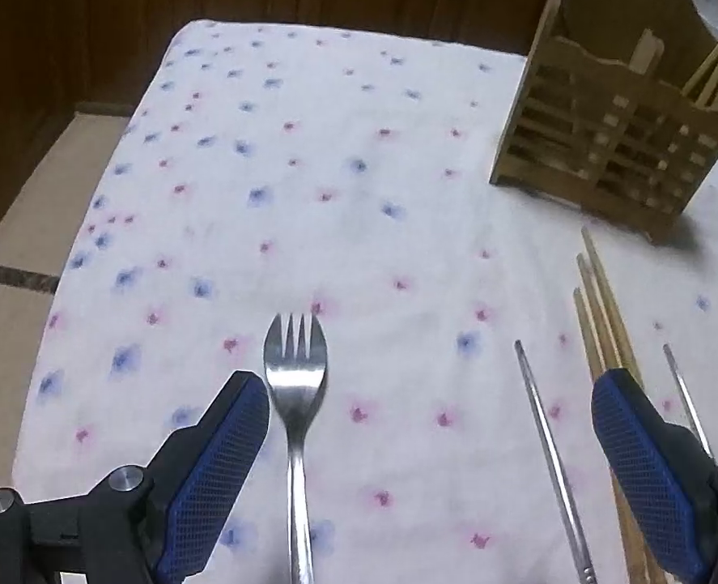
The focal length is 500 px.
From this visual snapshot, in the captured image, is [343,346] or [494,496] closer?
[494,496]

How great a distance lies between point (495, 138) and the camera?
455 millimetres

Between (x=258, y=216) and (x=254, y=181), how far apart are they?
0.041 meters

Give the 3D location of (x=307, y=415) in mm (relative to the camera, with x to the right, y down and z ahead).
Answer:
(-29, 67, 267)

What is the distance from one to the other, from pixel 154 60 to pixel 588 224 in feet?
4.328

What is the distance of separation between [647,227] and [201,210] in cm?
36.1

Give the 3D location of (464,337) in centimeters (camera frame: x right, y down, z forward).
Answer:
(6.5, 2.9, 30.8)

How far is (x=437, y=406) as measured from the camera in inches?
10.85

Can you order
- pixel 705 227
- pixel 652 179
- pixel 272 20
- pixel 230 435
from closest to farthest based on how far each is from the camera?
pixel 230 435 → pixel 652 179 → pixel 705 227 → pixel 272 20

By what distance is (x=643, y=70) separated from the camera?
0.327 metres

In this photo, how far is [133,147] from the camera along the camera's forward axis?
39.6 cm

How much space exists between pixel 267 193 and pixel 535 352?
0.229 meters

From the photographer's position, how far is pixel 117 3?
1.116 metres

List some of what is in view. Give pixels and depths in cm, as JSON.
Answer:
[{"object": "fork", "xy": [297, 466], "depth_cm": 24.6}, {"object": "tabletop", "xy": [278, 142], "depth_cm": 42.0}, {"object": "wooden holder", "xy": [617, 126], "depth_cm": 32.1}, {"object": "metal chopstick", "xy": [564, 508], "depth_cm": 23.6}]

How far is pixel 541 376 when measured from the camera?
0.292 metres

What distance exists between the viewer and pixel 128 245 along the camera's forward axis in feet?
1.079

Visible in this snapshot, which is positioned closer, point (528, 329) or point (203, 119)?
point (528, 329)

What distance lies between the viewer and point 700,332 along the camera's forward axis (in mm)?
318
